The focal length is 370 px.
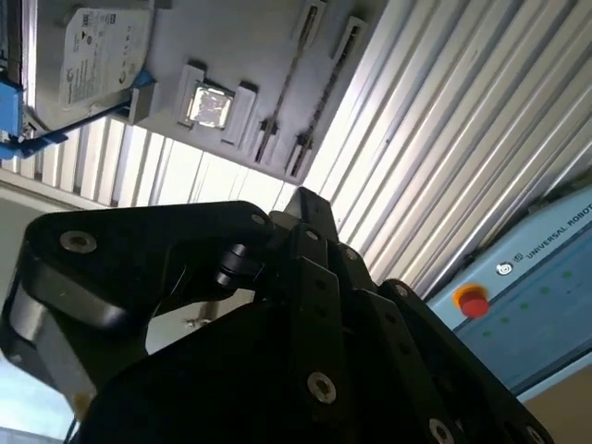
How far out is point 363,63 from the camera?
0.320 metres

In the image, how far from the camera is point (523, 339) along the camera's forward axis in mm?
440

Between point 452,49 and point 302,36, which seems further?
point 452,49

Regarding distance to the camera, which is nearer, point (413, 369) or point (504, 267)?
point (413, 369)

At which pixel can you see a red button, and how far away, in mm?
(472, 302), 385 mm

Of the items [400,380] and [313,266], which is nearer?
[400,380]

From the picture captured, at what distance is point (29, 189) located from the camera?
390 mm

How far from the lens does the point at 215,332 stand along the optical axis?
7.3cm

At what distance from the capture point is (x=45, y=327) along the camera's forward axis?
0.067 meters

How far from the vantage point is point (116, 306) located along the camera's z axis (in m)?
0.065

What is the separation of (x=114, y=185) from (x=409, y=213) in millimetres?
316

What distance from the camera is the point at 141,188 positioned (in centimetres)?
38.6

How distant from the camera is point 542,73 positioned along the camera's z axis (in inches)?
12.59

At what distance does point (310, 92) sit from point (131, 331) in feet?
0.962

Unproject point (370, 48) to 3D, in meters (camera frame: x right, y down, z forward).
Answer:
(0.065, -0.149, 0.314)

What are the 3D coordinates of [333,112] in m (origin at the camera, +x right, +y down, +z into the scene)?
(0.035, -0.100, 0.336)

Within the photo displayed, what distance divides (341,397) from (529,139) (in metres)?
0.376

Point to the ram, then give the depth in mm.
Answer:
[282,97], 328 mm
